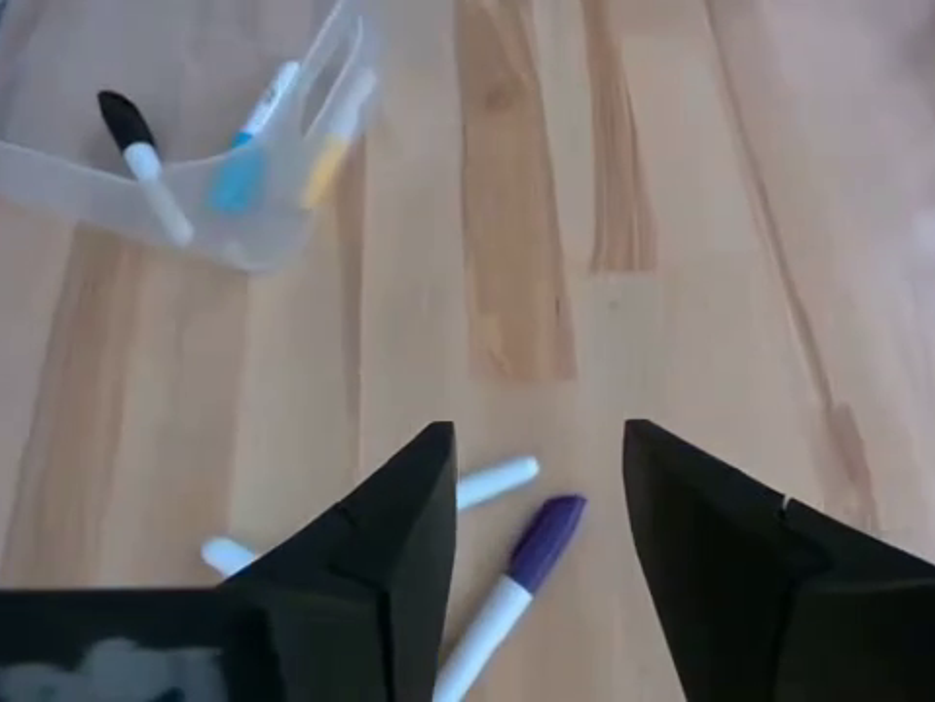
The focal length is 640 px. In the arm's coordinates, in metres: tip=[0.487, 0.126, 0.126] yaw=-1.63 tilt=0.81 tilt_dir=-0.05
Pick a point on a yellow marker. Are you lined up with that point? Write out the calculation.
Yellow marker: pixel (343, 129)
Going straight down, the gripper lands at: (527, 557)
Gap right in the image ≈ -0.081 m
Gap up in the image ≈ 0.188 m
Image right, in the arm's axes = (cos(yaw), sin(yaw)) = (cos(-1.63), sin(-1.63)) = (-0.059, -0.998)
Image up, in the arm's axes = (-sin(yaw), cos(yaw)) = (0.998, -0.059)
Move = gap right × image right + gap up × image up = -0.081 × (-0.059, -0.998) + 0.188 × (0.998, -0.059) = (0.192, 0.070) m
Target = tip + move = (0.487, 0.126) + (0.192, 0.070) = (0.679, 0.196) m
Distance to move = √(0.192² + 0.070²) = 0.204 m
Lined up (within 0.02 m)? 0.204 ≥ 0.02, so no
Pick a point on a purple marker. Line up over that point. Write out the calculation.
Purple marker: pixel (550, 529)
Going straight down, the gripper lands at: (527, 557)
Gap right in the image ≈ 0.008 m
Gap up in the image ≈ 0.011 m
Image right, in the arm's axes = (cos(yaw), sin(yaw)) = (cos(-1.63), sin(-1.63)) = (-0.059, -0.998)
Image up, in the arm's axes = (-sin(yaw), cos(yaw)) = (0.998, -0.059)
Move = gap right × image right + gap up × image up = 0.008 × (-0.059, -0.998) + 0.011 × (0.998, -0.059) = (0.011, -0.009) m
Target = tip + move = (0.487, 0.126) + (0.011, -0.009) = (0.498, 0.117) m
Distance to move = √(0.011² + (-0.009)²) = 0.014 m
Lined up already (within 0.02 m)? 0.014 < 0.02, so yes
